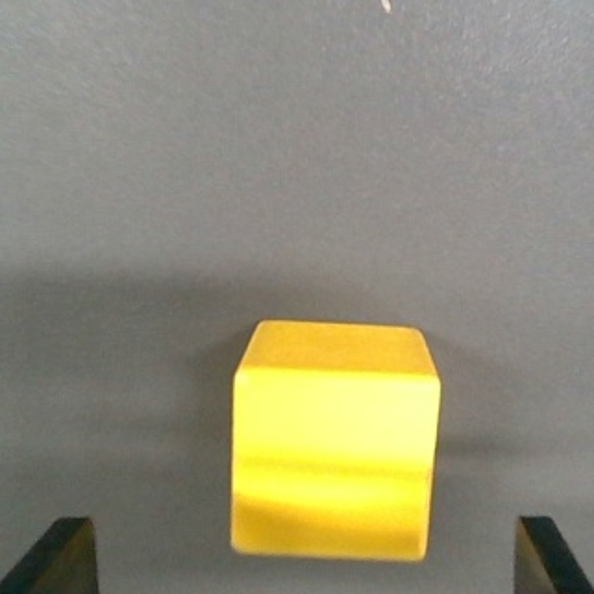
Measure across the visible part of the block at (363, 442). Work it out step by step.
Actual span ≈ 4.6 cm
Edges: (233, 435), (434, 446)
Apparent span = √((434 − 233)² + (446 − 435)²) = 201 px
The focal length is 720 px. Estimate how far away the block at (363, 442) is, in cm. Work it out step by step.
Depth = focal length × actual span / apparent span = 720 × 4.6 / 201 = 16.5 cm
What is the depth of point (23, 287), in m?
0.219
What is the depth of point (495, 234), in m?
0.218
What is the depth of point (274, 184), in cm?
21.4
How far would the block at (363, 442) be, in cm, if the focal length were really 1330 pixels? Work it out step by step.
Depth = focal length × actual span / apparent span = 1330 × 4.6 / 201 = 30.4 cm
